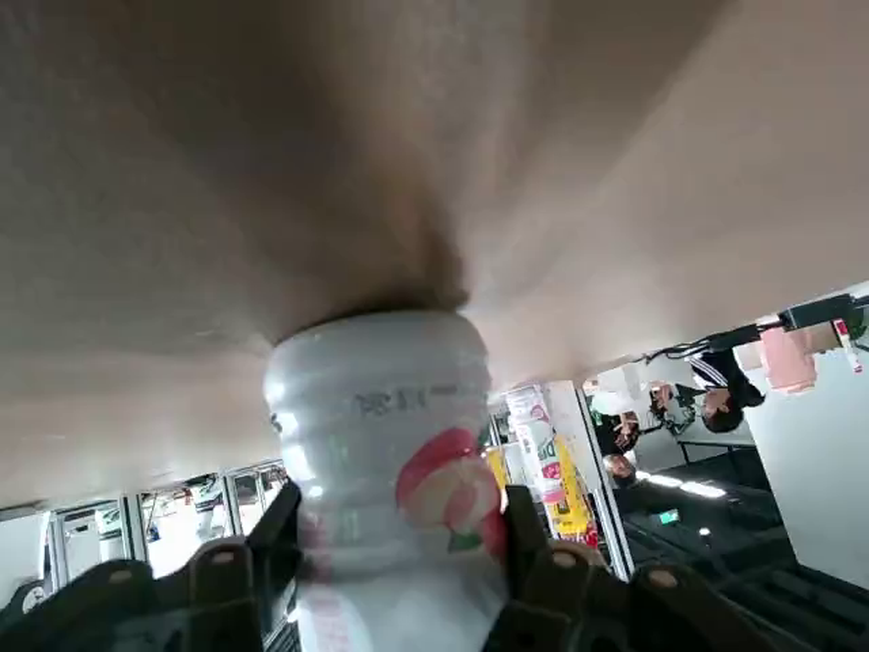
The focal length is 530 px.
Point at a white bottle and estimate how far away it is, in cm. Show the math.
Position in the image: (375, 397)
Edge pixels: (303, 494), (492, 475)
Size in pixels = sqrt((492 - 303)^2 + (494 - 475)^2) = 190 px
True size: about 4.4 cm
Depth = focal length * true size / size in pixels = 530 * 4.4 / 190 = 12.3 cm
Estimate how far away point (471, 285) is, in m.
0.130
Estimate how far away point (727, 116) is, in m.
0.073
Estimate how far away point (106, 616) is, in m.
0.090
